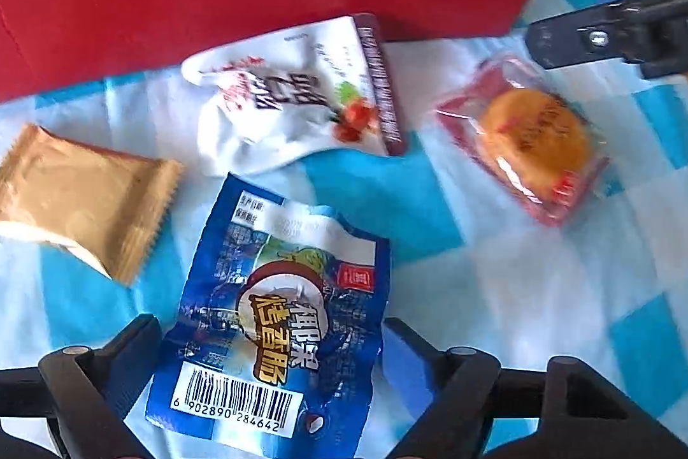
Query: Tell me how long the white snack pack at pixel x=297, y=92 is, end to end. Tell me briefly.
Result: About 8.1 centimetres.
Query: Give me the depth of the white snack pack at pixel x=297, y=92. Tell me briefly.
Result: Approximately 18.7 centimetres.
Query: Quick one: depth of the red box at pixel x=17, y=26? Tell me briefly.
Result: Somewhere near 15.9 centimetres.
